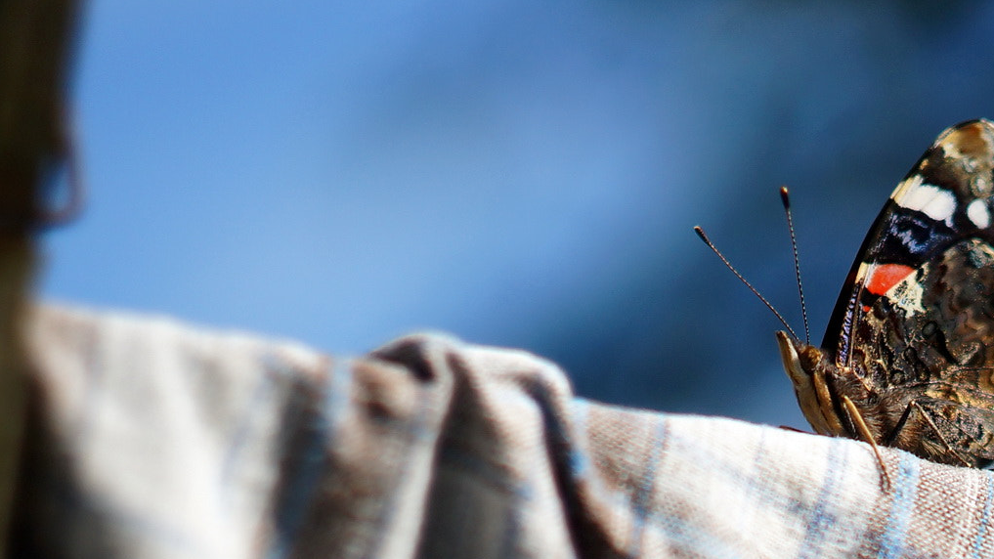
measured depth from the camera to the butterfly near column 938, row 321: 12.4 centimeters.
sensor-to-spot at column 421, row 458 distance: 6.7 centimeters.
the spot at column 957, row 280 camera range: 12.5 centimeters.
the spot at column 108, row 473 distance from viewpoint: 5.8 centimeters.
